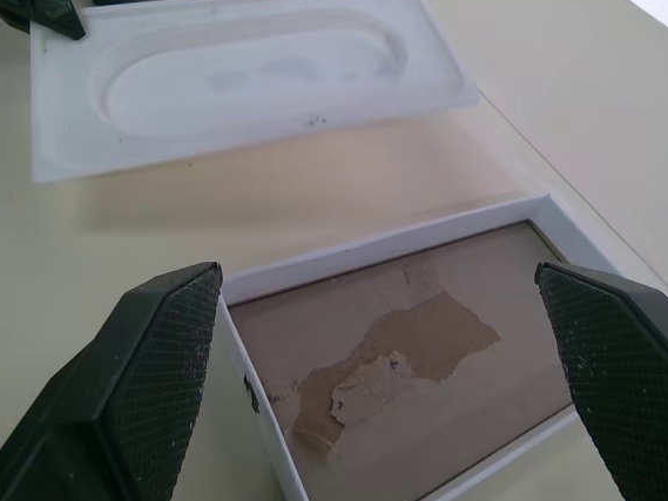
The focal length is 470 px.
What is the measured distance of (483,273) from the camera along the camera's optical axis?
228 millimetres

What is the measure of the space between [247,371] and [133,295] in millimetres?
81

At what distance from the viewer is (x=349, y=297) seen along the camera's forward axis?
199 millimetres

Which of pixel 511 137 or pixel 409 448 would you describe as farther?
pixel 511 137

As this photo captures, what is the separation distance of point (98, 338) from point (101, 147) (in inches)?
5.39

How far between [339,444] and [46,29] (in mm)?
203

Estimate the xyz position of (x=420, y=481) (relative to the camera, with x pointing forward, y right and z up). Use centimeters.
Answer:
(15.8, 3.0, -7.9)

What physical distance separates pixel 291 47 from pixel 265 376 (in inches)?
5.91

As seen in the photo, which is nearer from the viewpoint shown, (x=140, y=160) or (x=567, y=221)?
(x=140, y=160)

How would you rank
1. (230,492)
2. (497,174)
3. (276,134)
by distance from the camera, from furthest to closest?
(497,174) > (276,134) > (230,492)

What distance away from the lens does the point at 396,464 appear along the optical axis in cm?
16.1

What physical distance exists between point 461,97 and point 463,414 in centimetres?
14.2

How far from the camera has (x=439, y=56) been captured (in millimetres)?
226

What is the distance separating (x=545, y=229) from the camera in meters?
0.260

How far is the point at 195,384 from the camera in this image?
0.083 meters

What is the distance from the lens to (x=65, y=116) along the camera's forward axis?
0.595ft

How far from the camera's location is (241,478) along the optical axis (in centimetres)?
14.3

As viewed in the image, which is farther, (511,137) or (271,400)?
(511,137)

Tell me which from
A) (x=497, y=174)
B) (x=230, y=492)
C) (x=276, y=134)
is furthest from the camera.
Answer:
(x=497, y=174)

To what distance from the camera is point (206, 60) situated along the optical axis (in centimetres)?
20.8

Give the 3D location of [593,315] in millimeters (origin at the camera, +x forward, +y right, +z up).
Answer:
(78, 45, -11)

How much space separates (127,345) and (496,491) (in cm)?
14.7

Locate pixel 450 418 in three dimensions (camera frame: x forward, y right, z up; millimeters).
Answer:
(176, 44, -64)
